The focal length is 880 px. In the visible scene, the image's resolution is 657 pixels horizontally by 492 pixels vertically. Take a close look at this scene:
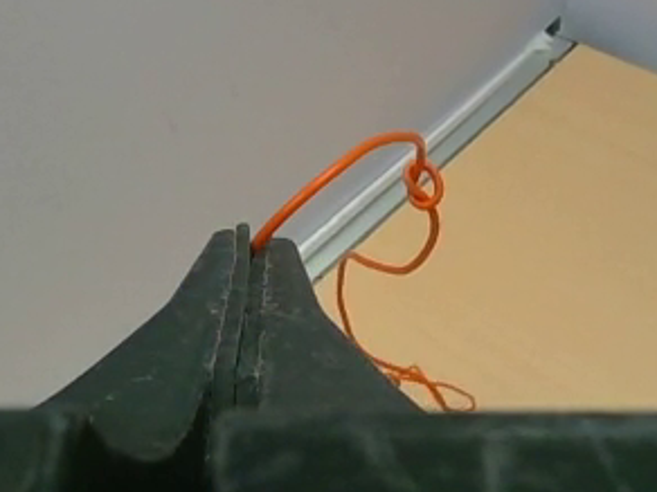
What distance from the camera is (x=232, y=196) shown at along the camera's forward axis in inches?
23.46

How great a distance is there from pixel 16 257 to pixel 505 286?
333mm

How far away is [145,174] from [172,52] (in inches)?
3.05

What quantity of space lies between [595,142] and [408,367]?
0.841 feet

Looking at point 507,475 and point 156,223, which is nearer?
point 507,475

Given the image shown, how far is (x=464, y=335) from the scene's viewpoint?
24.03 inches

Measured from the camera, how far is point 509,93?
0.775 metres

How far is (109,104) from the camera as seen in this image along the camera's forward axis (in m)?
0.474

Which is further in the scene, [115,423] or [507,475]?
[115,423]

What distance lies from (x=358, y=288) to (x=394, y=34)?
7.38 inches

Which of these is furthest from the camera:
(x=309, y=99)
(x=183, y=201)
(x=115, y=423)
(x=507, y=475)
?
(x=309, y=99)

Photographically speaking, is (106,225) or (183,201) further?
(183,201)

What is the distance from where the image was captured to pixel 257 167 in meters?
0.599

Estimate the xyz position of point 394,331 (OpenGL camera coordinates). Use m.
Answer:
(0.045, -0.058, -0.619)

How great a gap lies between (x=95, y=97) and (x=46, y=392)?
0.660 feet

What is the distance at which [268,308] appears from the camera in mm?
107

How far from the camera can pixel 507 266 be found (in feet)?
2.113

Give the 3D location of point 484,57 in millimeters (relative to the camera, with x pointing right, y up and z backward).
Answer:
(135, 164, -755)

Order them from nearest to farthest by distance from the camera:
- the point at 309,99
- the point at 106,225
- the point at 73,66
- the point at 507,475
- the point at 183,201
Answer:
the point at 507,475
the point at 73,66
the point at 106,225
the point at 183,201
the point at 309,99

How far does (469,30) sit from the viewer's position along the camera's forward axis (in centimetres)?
71.4

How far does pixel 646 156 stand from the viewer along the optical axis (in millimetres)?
698

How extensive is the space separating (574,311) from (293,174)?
21.6 cm

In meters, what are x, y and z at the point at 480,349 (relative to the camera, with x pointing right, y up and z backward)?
(0.101, -0.068, -0.603)
